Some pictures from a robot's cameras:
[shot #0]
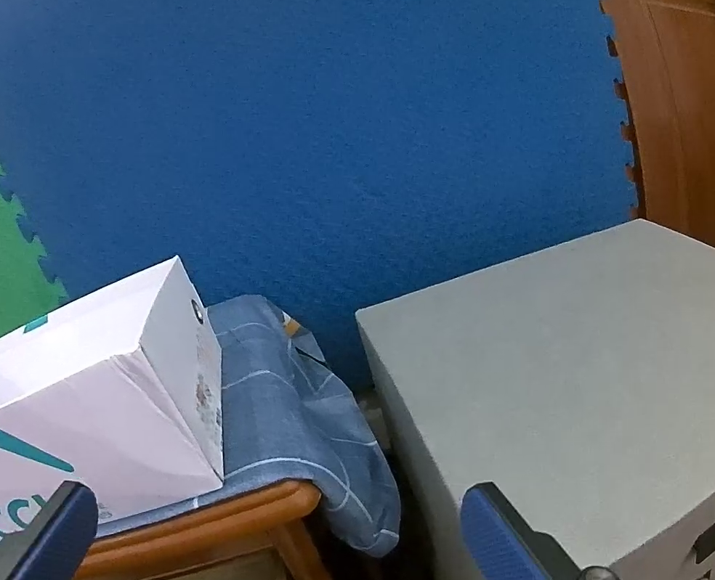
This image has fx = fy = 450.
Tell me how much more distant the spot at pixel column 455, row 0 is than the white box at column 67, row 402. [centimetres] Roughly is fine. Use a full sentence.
The spot at pixel column 455, row 0 is more remote from the camera than the white box at column 67, row 402 by 32 centimeters.
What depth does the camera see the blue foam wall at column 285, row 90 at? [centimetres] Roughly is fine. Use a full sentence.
Relative to the camera, the blue foam wall at column 285, row 90 sits at a depth of 55 centimeters.
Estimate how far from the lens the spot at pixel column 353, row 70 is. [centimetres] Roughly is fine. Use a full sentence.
The range from the camera to the spot at pixel column 353, row 70 is 55 centimeters.
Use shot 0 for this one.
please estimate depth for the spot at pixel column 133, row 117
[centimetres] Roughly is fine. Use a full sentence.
Along the camera's viewing axis, the spot at pixel column 133, row 117 is 51 centimeters out.
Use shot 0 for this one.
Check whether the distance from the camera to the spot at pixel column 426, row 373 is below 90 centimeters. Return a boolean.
True
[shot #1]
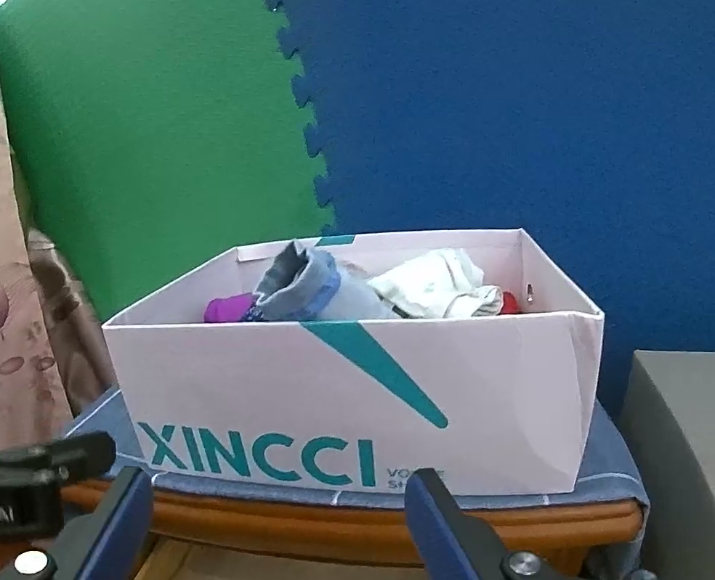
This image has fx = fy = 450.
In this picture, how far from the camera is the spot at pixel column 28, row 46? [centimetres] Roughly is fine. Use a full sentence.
The spot at pixel column 28, row 46 has a depth from the camera of 61 centimeters.
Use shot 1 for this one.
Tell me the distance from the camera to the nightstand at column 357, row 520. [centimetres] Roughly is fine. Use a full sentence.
From where the picture was taken, the nightstand at column 357, row 520 is about 24 centimeters away.
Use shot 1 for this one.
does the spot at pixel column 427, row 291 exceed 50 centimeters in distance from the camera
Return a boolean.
False
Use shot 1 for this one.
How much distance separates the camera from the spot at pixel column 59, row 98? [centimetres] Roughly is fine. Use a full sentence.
The distance between the lens and the spot at pixel column 59, row 98 is 65 centimeters.
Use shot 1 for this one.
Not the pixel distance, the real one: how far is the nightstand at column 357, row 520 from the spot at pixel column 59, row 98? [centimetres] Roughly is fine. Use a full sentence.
A string stretched from the nightstand at column 357, row 520 to the spot at pixel column 59, row 98 would measure 85 centimeters.
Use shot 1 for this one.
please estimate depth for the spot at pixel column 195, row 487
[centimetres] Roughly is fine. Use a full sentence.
Looking through the camera, the spot at pixel column 195, row 487 is about 26 centimeters away.
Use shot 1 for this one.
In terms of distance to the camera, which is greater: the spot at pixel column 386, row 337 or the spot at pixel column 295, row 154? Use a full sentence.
Out of the spot at pixel column 386, row 337 and the spot at pixel column 295, row 154, the one further from the camera is the spot at pixel column 295, row 154.
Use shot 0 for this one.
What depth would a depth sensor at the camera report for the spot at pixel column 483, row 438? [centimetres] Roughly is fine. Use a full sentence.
The estimated depth of the spot at pixel column 483, row 438 from the camera is 30 centimeters.
